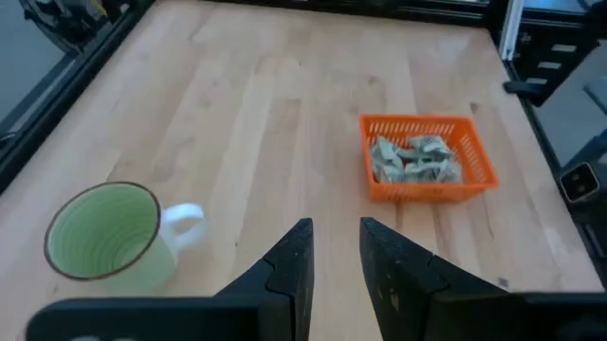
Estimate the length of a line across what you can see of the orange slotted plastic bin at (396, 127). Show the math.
Real size: about 11.6 cm
Edge pixels: (429, 116), (429, 202)
Apparent size = 202 - 116 = 86 px
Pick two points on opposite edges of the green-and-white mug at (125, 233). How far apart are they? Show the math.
Real size: about 8.8 cm
Edge pixels: (106, 288), (142, 186)
Apparent size = sqrt((142 - 106)^2 + (288 - 186)^2) = 108 px
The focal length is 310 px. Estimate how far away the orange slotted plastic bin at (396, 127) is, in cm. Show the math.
Depth = focal length * real size / apparent size = 310 * 11.6 / 86 = 41.8 cm
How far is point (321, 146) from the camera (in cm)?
44.8
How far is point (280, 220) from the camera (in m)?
0.376
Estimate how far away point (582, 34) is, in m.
0.646
